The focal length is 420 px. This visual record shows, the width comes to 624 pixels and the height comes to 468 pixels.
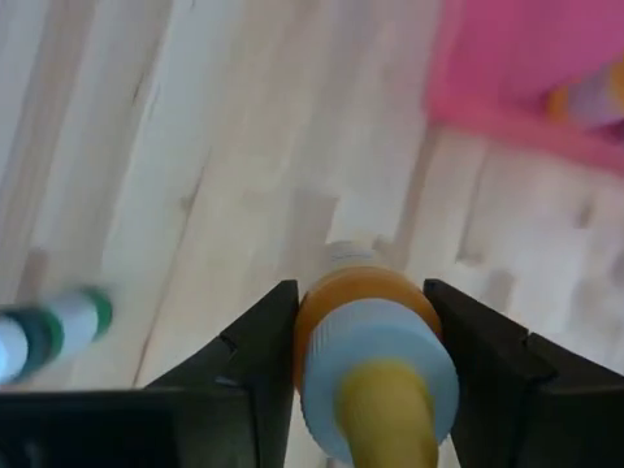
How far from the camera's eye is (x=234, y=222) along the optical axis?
0.269 meters

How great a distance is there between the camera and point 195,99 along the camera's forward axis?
26.7 cm

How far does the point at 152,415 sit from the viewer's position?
0.111 feet

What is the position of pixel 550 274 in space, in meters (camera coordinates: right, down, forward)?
(0.163, 0.028, 0.281)

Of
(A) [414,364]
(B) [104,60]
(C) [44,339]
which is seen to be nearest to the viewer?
(A) [414,364]

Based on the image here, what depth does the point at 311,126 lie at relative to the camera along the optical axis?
271 mm

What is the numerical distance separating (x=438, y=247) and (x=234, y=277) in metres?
0.134

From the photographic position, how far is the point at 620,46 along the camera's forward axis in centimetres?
28.2

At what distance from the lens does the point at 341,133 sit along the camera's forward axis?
272 millimetres

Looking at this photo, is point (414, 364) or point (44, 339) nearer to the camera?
point (414, 364)

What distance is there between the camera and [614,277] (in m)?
0.284

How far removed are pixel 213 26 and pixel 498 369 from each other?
0.268m

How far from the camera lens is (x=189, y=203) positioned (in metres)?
0.267

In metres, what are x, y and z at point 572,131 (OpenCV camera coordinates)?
(0.177, -0.069, 0.279)

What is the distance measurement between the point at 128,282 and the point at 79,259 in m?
0.032

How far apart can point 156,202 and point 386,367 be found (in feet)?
0.744

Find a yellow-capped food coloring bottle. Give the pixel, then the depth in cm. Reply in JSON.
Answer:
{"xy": [363, 358], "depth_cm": 7.4}
